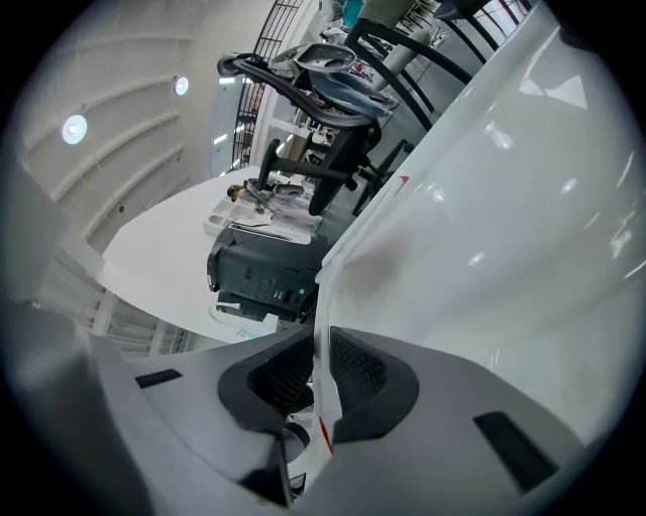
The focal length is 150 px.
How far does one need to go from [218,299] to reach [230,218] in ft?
4.89

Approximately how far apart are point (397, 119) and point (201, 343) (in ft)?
17.63

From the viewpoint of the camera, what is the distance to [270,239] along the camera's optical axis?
1.25 meters

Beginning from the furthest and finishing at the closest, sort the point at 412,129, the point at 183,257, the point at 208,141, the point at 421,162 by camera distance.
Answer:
the point at 208,141 > the point at 183,257 > the point at 412,129 > the point at 421,162

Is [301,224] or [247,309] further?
[301,224]

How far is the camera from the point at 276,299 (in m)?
1.26

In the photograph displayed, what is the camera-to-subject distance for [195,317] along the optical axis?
3.417 ft

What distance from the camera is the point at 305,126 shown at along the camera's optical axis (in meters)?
4.04

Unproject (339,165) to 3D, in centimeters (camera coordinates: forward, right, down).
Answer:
(61.1, 7.3, -38.9)

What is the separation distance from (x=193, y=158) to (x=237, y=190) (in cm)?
460.9

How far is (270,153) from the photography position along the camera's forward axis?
1.703ft

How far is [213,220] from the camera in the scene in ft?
7.18

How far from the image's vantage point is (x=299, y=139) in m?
4.77

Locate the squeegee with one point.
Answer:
[321,343]

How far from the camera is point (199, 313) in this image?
1073mm

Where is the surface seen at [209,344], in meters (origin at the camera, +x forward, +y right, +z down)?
(2.912, -2.791, 2.216)

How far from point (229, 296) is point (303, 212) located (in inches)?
62.81

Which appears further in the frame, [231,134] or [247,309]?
[231,134]
